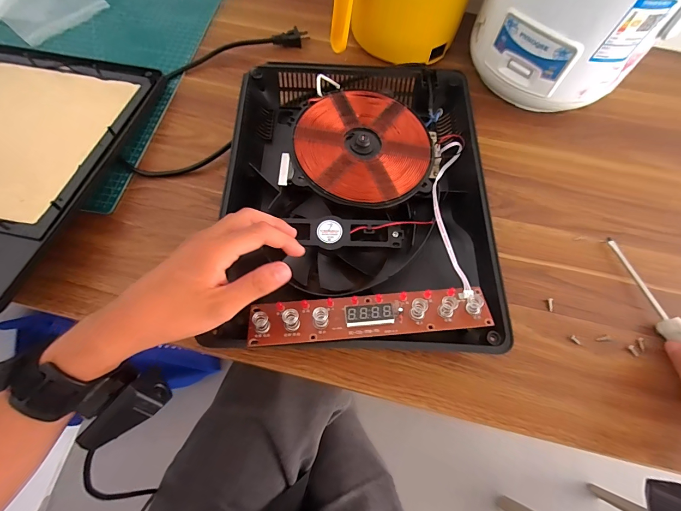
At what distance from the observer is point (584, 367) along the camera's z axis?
0.34 meters

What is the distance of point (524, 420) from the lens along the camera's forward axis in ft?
1.04

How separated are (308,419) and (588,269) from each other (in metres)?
0.36

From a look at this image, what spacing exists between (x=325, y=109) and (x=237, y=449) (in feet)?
1.29

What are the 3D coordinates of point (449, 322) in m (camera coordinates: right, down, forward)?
(0.095, 0.058, 0.298)

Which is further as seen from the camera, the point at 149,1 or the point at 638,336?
the point at 149,1

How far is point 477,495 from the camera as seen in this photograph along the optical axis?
97.2 centimetres

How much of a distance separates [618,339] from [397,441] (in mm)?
941

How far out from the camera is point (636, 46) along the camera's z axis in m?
0.37

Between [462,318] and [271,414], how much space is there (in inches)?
9.31

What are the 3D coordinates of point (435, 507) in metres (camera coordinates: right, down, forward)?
(0.281, 0.743, 1.017)

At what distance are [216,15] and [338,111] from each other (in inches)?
12.00

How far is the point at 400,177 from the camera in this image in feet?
1.21

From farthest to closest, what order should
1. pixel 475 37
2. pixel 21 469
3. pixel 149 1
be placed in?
1. pixel 149 1
2. pixel 475 37
3. pixel 21 469

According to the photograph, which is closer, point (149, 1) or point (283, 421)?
point (283, 421)

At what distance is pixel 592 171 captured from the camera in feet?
1.42

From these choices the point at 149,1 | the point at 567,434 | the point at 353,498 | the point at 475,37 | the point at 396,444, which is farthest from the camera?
the point at 396,444

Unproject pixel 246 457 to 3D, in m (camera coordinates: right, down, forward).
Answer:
(-0.103, 0.221, 0.381)

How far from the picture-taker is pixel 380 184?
1.189 ft

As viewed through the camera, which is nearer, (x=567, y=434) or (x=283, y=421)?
(x=567, y=434)

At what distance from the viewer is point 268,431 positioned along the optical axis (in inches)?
15.01

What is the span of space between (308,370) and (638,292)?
1.173 feet

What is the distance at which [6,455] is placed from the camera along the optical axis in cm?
24.9
